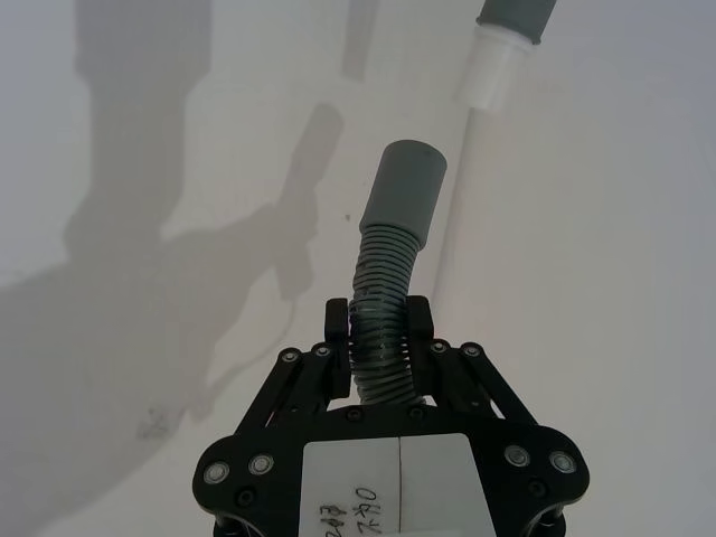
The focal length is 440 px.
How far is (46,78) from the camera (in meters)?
0.155

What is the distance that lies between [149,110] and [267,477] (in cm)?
15.0

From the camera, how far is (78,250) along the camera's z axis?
0.171 meters

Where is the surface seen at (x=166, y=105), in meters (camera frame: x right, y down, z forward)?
(-0.080, -0.067, 0.180)

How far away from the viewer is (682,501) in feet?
1.254

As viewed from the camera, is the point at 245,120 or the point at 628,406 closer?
the point at 245,120

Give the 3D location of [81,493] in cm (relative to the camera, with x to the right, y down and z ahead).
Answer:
(-11.9, 9.7, 18.6)

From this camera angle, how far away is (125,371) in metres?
0.189

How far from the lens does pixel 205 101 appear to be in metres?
0.189

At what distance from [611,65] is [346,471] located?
0.316 meters

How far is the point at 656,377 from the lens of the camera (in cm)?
35.3

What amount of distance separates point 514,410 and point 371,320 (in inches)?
2.26

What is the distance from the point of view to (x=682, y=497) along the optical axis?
0.381m

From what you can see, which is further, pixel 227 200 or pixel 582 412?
pixel 582 412

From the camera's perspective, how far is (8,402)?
16.5cm

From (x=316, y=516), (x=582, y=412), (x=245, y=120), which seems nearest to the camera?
(x=316, y=516)

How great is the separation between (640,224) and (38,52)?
0.374 metres

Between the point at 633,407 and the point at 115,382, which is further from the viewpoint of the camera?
the point at 633,407

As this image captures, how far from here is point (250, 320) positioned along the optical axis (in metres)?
0.223

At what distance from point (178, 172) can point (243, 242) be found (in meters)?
0.043

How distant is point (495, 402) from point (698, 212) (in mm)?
302

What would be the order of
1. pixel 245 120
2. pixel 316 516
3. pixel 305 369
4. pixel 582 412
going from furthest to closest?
pixel 582 412 > pixel 245 120 > pixel 305 369 > pixel 316 516

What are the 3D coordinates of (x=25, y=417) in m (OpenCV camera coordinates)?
(-0.131, 0.058, 0.170)
